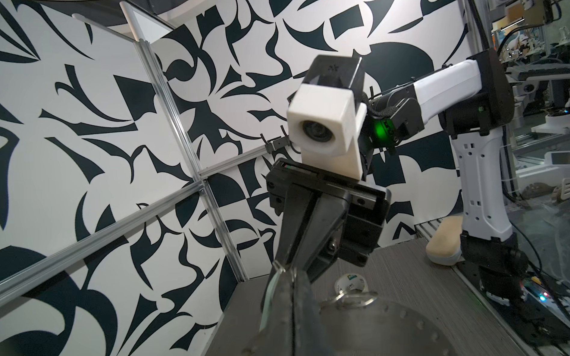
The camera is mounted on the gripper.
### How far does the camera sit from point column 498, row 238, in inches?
14.6in

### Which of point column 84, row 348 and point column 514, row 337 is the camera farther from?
point column 84, row 348

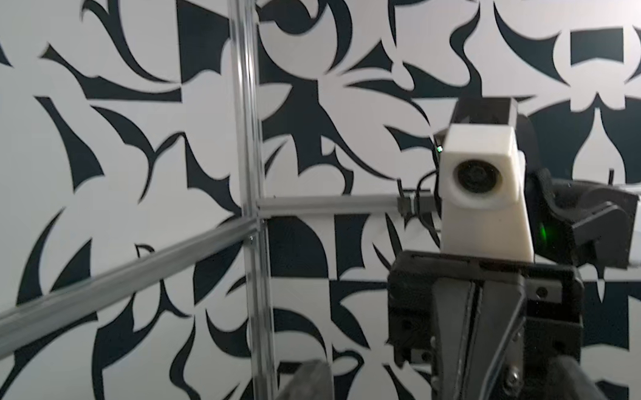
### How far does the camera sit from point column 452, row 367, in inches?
6.4in

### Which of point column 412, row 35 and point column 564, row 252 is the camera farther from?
point column 412, row 35

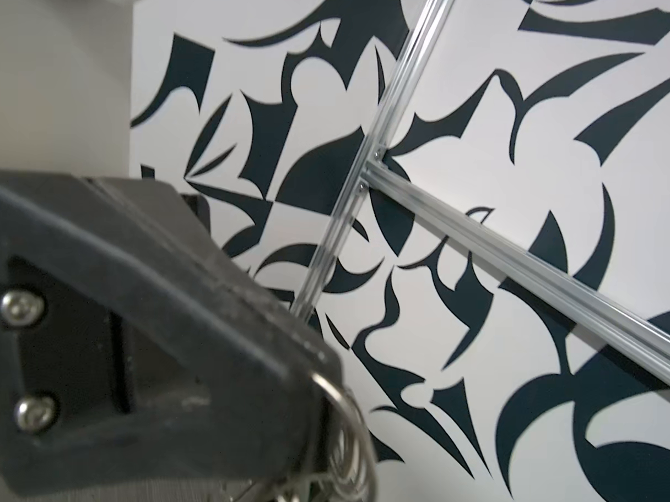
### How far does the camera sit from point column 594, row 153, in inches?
17.4in

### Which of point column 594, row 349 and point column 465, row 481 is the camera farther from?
point column 465, row 481

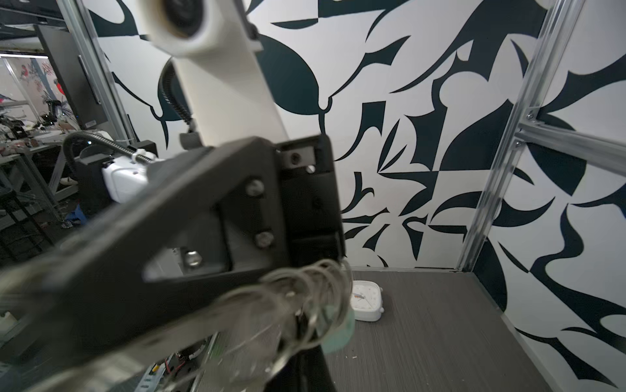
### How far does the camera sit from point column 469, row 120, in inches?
21.3in

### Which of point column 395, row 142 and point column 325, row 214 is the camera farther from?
point column 395, row 142

